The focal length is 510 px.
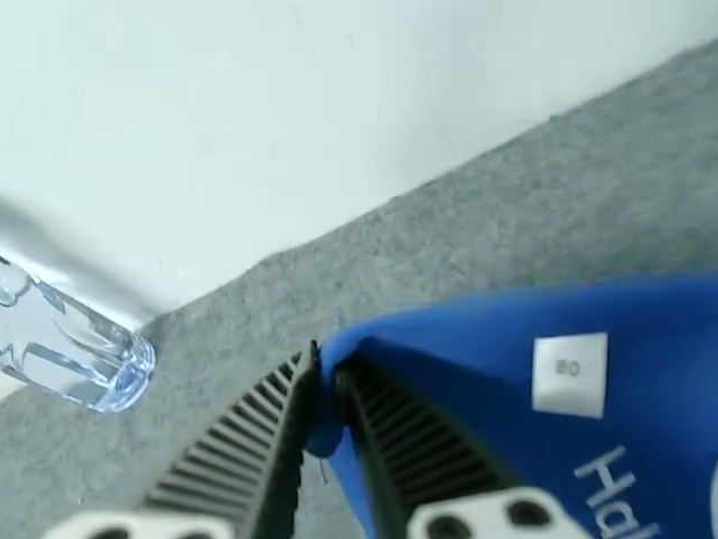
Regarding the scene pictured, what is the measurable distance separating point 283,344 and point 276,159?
0.13 meters

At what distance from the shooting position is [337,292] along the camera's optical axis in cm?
36.6

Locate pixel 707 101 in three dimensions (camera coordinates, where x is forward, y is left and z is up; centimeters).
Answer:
(33.0, -22.4, 10.8)

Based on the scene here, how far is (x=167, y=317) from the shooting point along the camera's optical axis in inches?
16.74

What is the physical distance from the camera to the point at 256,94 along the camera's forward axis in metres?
0.31

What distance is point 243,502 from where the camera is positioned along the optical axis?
80mm

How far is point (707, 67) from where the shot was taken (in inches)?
13.59

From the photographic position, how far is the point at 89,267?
382 mm

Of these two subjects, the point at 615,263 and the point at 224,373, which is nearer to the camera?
the point at 615,263

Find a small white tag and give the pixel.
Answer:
(566, 372)

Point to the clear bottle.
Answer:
(70,360)

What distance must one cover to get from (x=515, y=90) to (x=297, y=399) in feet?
1.03

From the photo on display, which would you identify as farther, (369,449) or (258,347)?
(258,347)

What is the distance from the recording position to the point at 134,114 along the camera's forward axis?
304 mm

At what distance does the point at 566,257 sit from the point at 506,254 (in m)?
0.04

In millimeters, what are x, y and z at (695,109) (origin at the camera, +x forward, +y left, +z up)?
(331, -217, 103)

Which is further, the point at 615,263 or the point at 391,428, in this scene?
the point at 615,263

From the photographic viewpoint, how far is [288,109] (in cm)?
32.6

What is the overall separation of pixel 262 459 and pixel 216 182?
0.29 m
